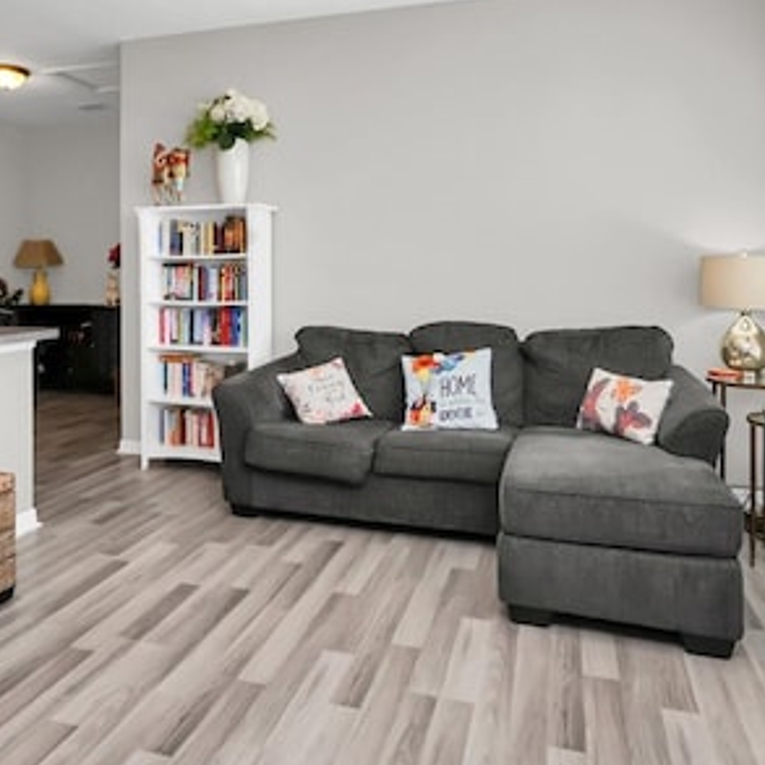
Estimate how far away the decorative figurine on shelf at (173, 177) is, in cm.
455.5
